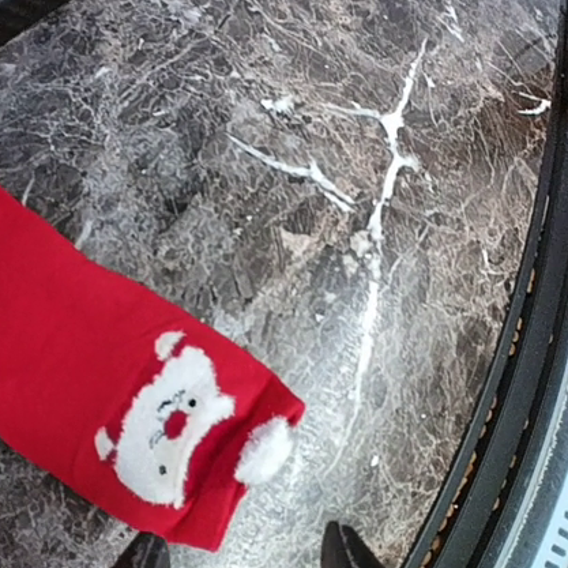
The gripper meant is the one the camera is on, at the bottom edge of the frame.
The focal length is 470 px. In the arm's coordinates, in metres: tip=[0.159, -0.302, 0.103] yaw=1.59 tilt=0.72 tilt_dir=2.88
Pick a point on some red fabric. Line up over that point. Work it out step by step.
Red fabric: pixel (45, 339)
Where the gripper would land: (191, 493)
Gap right in the picture ≈ -0.057 m
Gap up in the picture ≈ 0.058 m
Picture right, in the arm's axes = (cos(yaw), sin(yaw)) = (cos(1.59), sin(1.59)) = (-0.019, 1.000)
Picture up, in the arm's axes = (-sin(yaw), cos(yaw)) = (-1.000, -0.019)
Move = gap right × picture right + gap up × picture up = -0.057 × (-0.019, 1.000) + 0.058 × (-1.000, -0.019) = (-0.057, -0.058) m
New position = tip + move = (0.159, -0.302) + (-0.057, -0.058) = (0.102, -0.360) m
Length of the move = √((-0.057)² + (-0.058)²) = 0.081 m
Lined up before moving (within 0.02 m)? 0.081 ≥ 0.02, so no
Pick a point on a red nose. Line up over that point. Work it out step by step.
Red nose: pixel (175, 425)
Where the gripper would land: (191, 493)
Gap right in the picture ≈ -0.006 m
Gap up in the picture ≈ 0.027 m
Picture right, in the arm's axes = (cos(yaw), sin(yaw)) = (cos(1.59), sin(1.59)) = (-0.019, 1.000)
Picture up, in the arm's axes = (-sin(yaw), cos(yaw)) = (-1.000, -0.019)
Move = gap right × picture right + gap up × picture up = -0.006 × (-0.019, 1.000) + 0.027 × (-1.000, -0.019) = (-0.027, -0.007) m
New position = tip + move = (0.159, -0.302) + (-0.027, -0.007) = (0.132, -0.309) m
Length of the move = √((-0.027)² + (-0.007)²) = 0.028 m
Lined up before moving (within 0.02 m)? 0.028 ≥ 0.02, so no
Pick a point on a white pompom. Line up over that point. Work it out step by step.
White pompom: pixel (266, 452)
Where the gripper would land: (191, 493)
Gap right in the picture ≈ 0.024 m
Gap up in the picture ≈ 0.017 m
Picture right, in the arm's axes = (cos(yaw), sin(yaw)) = (cos(1.59), sin(1.59)) = (-0.019, 1.000)
Picture up, in the arm's axes = (-sin(yaw), cos(yaw)) = (-1.000, -0.019)
Move = gap right × picture right + gap up × picture up = 0.024 × (-0.019, 1.000) + 0.017 × (-1.000, -0.019) = (-0.017, 0.024) m
New position = tip + move = (0.159, -0.302) + (-0.017, 0.024) = (0.142, -0.278) m
Length of the move = √((-0.017)² + 0.024²) = 0.029 m
Lined up before moving (within 0.02 m)? 0.029 ≥ 0.02, so no
